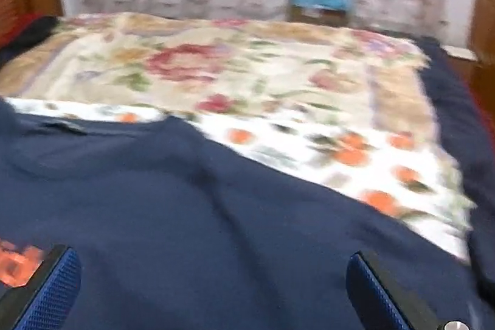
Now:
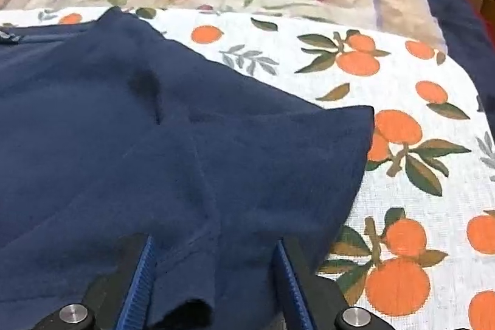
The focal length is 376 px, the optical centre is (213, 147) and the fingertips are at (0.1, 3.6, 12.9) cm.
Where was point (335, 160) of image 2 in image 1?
[352, 233]
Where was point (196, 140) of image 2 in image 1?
[246, 221]
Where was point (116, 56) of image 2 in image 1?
[178, 155]
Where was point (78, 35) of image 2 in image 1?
[143, 135]
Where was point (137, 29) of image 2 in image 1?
[192, 134]
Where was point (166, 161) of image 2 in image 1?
[225, 236]
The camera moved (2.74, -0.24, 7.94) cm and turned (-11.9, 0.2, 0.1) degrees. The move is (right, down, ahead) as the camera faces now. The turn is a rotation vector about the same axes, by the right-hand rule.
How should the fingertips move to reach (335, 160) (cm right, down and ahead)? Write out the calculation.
In image 1: (352, 233)
Lens distortion: too large to triangulate
Depth by eye ≈ 14.8 cm
Right of the camera ≈ 5.0 cm
Down from the camera ≈ 0.5 cm
Offset = (right, down, depth) − fingertips = (5.0, 0.5, 14.8) − (0.1, 3.6, 12.9) = (4.9, -3.1, 1.9) cm
Between the fingers? no
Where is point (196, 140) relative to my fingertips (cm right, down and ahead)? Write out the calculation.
In image 1: (246, 221)
Lens distortion: small
Corrected for the turn = (246, 221) rotated by (11.9, -0.2, -0.1) degrees = (244, 142)
Parallax in x = 244 − 196 = 48 px
Pixels from centre = 244 − 213 = 31 px
Depth = (focal length × move right − pixels from centre × move ahead) ÷ parallax = (376 × 2.74 − 31 × 7.94) ÷ 48 = (1030.24 − 246.14) ÷ 48 = 784.1 ÷ 48 = 16.3 cm
Right of the camera = (x − centre x) × depth ÷ focal length = (196 − 213) × 16.3 ÷ 376 = -0.7 cm
Down from the camera = (y − centre y) × depth ÷ focal length = (140 − 147) × 16.3 ÷ 376 = -0.3 cm
Offset = (right, down, depth) − fingertips = (-0.7, -0.3, 16.3) − (0.1, 3.6, 12.9) = (-0.8, -3.9, 3.4) cm
Between the fingers? no
